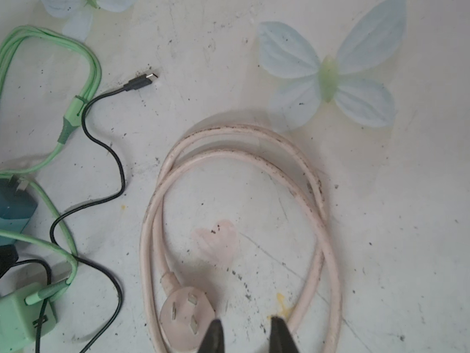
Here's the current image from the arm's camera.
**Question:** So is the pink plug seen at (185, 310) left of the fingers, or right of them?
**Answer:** left

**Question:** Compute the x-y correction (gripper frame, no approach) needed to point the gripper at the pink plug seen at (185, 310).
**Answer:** left 3.8 centimeters, then down 7.2 centimeters

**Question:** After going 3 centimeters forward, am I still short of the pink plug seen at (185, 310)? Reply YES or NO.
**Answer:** YES

